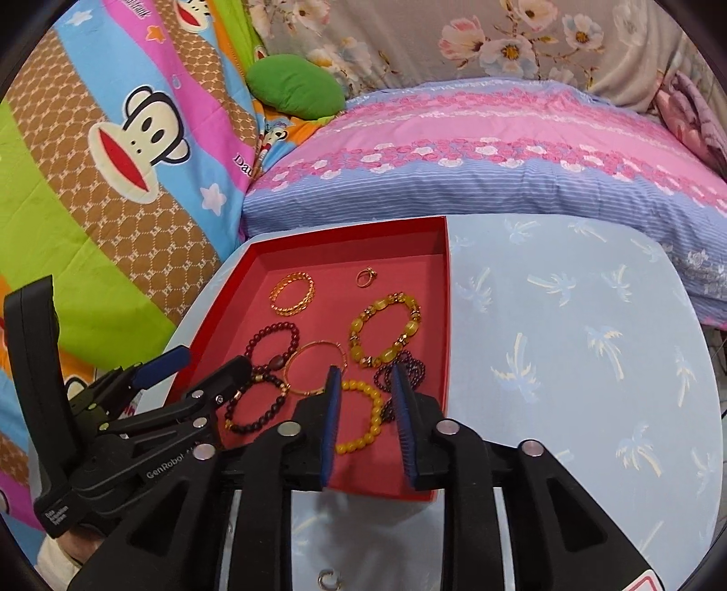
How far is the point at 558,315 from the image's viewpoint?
20.4 cm

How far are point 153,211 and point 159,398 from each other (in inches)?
10.73

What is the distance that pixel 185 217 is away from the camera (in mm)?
368

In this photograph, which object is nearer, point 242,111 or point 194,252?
point 194,252

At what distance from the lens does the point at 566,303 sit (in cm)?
20.8

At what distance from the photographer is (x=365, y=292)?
290 mm

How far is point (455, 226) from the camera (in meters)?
0.318

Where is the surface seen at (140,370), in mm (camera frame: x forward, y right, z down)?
(157, -167, 48)

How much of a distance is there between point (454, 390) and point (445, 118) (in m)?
0.596

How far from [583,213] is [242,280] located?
18.03 inches

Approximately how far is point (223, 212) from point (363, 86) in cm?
86.3

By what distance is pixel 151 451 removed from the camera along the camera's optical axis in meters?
0.081

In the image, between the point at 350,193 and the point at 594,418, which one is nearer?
the point at 594,418

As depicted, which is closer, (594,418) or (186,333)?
(594,418)

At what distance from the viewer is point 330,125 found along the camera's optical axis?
701 millimetres

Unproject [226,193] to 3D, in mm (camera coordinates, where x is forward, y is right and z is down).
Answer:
(448, -256, -208)

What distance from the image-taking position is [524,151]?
34.3cm

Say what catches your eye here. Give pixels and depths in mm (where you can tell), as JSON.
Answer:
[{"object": "pale blue table", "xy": [568, 318], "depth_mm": 199}, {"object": "yellow bead bracelet", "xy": [364, 423]}]
